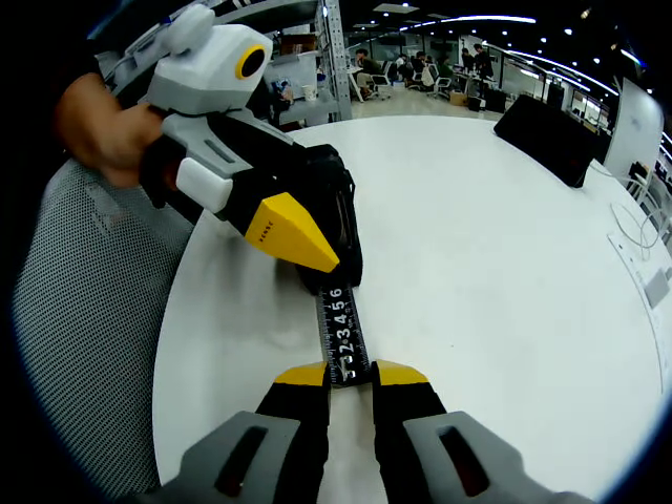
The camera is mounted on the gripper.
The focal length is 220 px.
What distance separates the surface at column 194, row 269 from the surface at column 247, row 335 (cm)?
Roughly 10.6 cm

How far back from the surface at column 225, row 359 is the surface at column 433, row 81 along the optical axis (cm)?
Roughly 324.4 cm

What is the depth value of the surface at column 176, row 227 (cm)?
Roughly 22.5 cm

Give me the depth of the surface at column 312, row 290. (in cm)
Roughly 15.4 cm

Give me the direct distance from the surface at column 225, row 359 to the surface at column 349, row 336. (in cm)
Roughly 9.1 cm

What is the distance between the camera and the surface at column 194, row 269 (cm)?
Roughly 19.0 cm

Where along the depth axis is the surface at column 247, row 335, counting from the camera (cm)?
Roughly 14.1 cm

